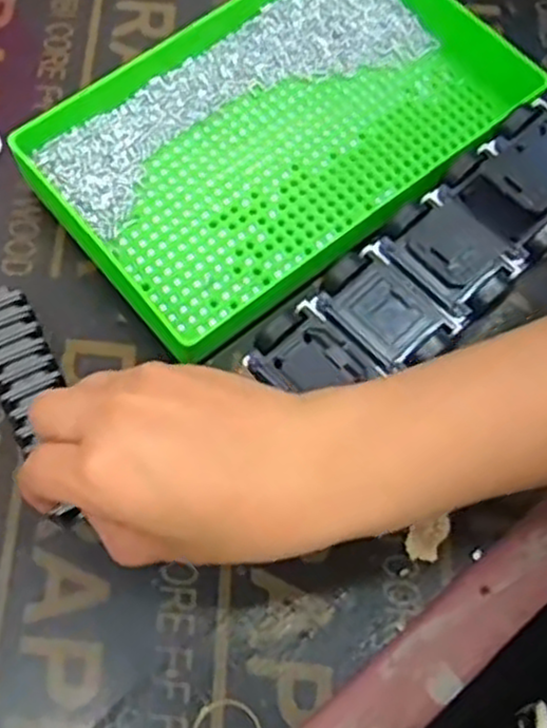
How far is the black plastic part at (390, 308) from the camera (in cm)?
37.2
